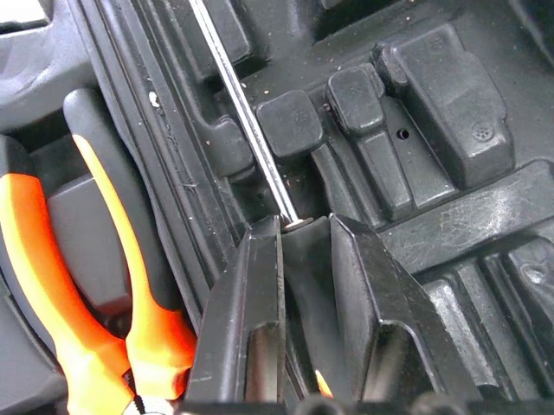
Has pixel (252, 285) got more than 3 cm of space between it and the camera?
yes

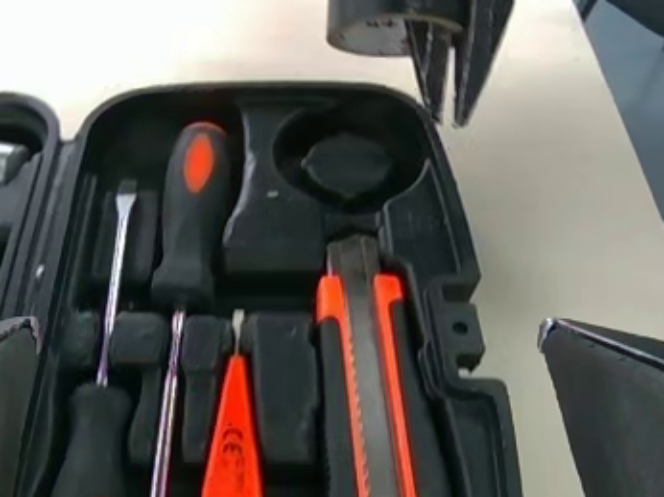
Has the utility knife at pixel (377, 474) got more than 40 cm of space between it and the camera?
no

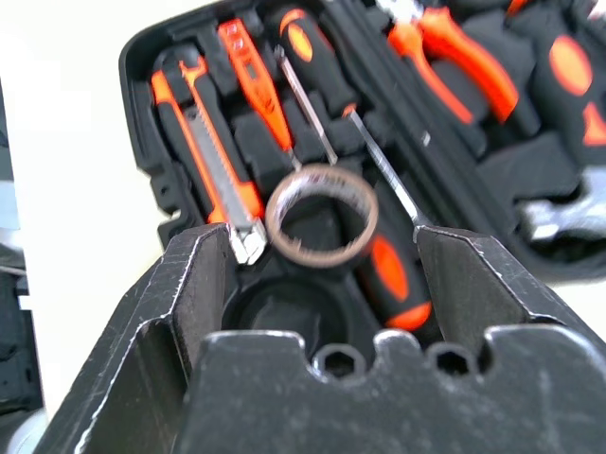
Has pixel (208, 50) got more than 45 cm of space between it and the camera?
no

